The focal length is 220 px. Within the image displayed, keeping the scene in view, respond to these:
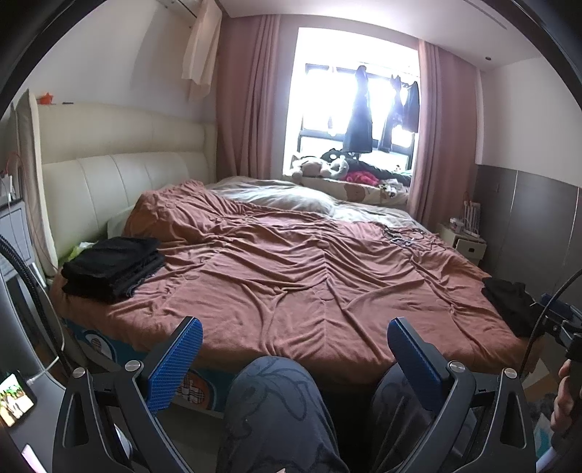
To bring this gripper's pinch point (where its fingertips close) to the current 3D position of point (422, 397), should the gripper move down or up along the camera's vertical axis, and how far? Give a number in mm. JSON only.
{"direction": "down", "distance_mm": 25}

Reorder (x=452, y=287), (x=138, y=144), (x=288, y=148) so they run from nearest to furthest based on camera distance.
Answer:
1. (x=452, y=287)
2. (x=138, y=144)
3. (x=288, y=148)

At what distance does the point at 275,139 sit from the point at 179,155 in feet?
2.869

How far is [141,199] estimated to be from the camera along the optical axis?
0.784 m

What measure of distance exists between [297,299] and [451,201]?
1.899 m

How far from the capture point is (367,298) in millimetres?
559

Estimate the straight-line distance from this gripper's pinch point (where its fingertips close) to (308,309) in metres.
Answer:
0.383

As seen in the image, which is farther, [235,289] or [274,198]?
[274,198]

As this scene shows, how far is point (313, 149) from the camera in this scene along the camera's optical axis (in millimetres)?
2342

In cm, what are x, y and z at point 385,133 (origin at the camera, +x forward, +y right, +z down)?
(190.2, 94.1, -119.5)

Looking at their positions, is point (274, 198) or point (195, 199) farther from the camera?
point (274, 198)

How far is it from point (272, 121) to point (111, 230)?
1.580 metres

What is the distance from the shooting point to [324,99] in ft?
6.454

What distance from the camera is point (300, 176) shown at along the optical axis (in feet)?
6.182

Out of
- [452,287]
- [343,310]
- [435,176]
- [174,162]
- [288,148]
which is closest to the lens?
[343,310]

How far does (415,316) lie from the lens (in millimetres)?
494

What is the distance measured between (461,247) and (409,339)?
6.178ft

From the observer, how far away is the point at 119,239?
22.74 inches

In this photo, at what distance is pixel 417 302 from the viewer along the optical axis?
1.824 feet

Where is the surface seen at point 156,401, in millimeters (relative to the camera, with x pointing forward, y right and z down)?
(58, -50, 55)

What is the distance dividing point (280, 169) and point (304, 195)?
684 mm

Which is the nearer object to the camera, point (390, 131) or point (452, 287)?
point (452, 287)

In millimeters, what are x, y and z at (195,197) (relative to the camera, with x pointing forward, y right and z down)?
(1049, -490, -281)

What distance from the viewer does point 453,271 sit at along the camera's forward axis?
766 mm

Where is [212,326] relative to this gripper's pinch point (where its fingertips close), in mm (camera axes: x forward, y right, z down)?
(276, -156, 112)

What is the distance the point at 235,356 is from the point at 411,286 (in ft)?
1.825

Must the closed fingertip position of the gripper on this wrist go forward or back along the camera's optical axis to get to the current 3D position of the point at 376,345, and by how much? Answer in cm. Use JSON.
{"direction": "forward", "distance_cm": 25.7}
